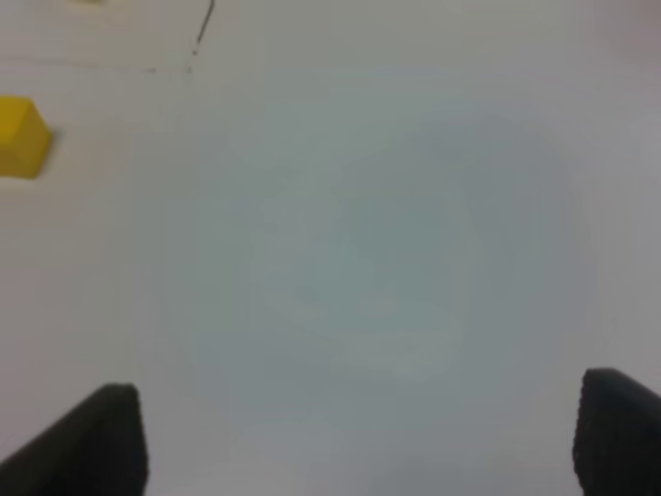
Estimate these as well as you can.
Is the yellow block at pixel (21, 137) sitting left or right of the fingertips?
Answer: Confirmed: left.
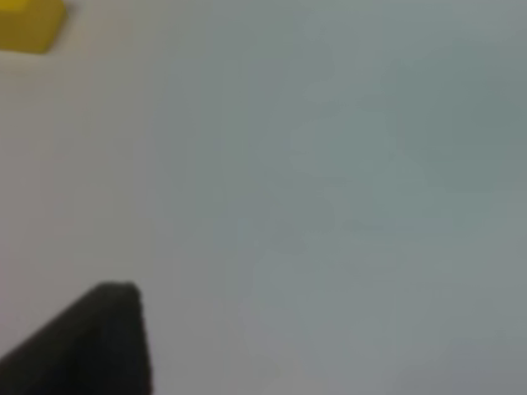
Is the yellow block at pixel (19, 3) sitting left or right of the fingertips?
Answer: Confirmed: left.
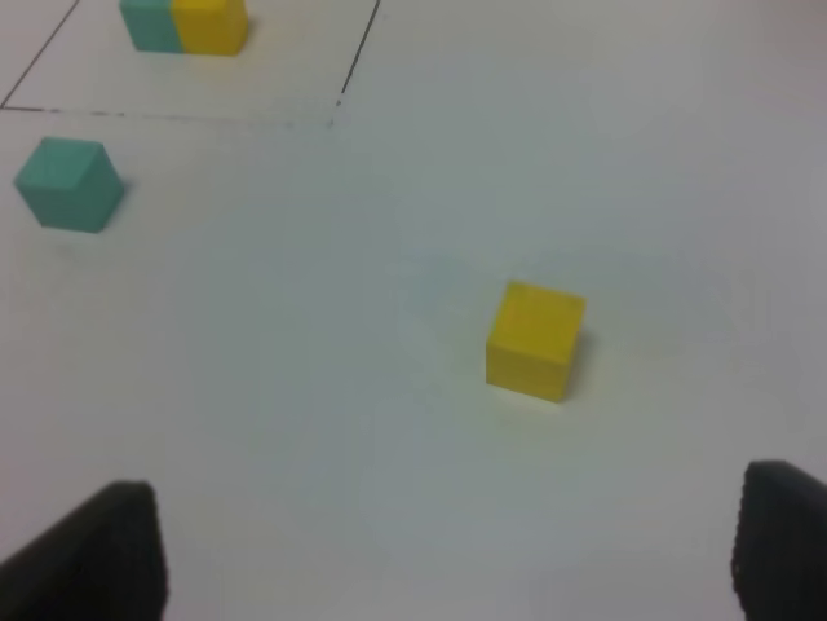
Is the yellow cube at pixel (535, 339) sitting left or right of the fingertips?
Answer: Confirmed: right.
